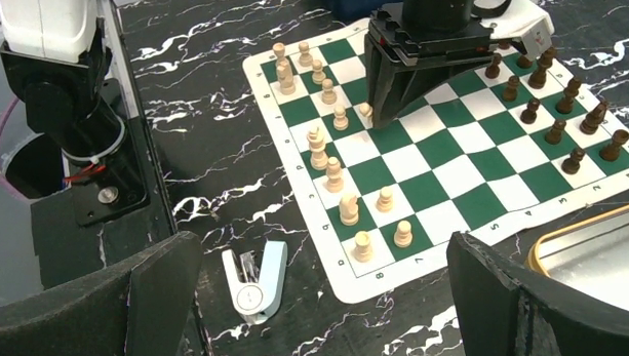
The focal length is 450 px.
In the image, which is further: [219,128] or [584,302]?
[219,128]

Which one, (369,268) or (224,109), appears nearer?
(369,268)

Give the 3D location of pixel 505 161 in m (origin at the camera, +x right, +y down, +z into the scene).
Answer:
(0.186, -0.016, 0.421)

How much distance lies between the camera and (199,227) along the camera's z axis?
42.4 centimetres

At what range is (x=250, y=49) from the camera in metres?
0.563

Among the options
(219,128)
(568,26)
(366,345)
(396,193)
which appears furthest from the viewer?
(568,26)

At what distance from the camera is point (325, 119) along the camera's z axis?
1.578ft

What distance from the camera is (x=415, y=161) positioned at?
435 millimetres

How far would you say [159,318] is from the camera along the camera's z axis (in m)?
0.118

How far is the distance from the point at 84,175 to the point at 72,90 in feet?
0.341

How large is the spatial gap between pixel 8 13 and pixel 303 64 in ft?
0.932

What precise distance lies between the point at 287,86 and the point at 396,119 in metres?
0.127

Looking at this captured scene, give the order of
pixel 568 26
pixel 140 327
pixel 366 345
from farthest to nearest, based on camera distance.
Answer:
1. pixel 568 26
2. pixel 366 345
3. pixel 140 327

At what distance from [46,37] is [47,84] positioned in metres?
0.041

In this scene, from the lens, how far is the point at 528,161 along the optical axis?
418 mm

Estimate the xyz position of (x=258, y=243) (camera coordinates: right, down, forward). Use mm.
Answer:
(-50, 60, 406)

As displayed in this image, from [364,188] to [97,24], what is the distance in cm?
27.4

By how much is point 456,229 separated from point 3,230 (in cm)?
43.5

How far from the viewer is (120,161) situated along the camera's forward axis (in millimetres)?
471

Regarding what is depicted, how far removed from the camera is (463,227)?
1.272 feet

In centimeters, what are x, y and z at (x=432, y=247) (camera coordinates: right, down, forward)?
(10.3, 6.1, 38.0)

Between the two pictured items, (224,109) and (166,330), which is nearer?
(166,330)

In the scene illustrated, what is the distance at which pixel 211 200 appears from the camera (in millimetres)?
440
